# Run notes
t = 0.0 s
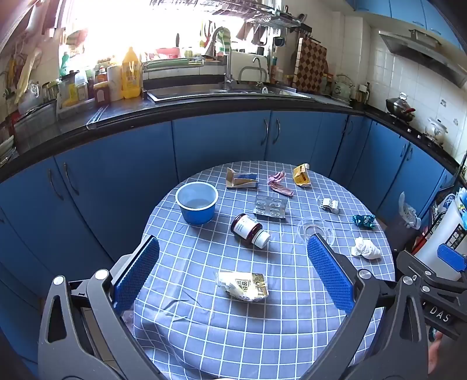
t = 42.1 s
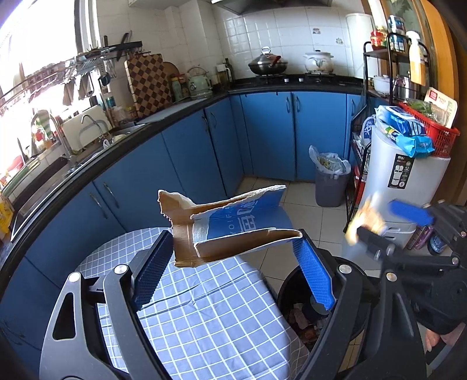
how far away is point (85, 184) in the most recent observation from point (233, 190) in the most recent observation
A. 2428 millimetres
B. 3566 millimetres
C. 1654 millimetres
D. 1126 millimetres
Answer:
D.
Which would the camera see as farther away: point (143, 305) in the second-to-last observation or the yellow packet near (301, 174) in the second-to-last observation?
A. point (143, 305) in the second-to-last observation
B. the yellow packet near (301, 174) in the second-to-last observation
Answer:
B.
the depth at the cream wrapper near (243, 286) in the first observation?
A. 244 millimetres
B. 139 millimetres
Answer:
A.
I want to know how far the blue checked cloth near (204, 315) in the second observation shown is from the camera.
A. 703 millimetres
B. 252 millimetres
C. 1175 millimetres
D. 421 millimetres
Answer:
B.
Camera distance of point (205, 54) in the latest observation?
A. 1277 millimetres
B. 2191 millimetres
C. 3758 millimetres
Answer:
A.
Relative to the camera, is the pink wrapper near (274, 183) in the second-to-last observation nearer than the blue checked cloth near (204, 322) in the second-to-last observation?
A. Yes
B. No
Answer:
B.
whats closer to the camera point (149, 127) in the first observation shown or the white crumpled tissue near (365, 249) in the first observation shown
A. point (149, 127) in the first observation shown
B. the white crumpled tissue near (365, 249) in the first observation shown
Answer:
B.
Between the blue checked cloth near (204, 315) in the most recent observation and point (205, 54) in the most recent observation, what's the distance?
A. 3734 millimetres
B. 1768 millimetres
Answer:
B.
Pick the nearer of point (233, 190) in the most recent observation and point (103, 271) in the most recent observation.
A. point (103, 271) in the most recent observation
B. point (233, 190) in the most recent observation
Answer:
A.
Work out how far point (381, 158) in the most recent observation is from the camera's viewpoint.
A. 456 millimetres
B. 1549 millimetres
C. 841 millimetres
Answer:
A.
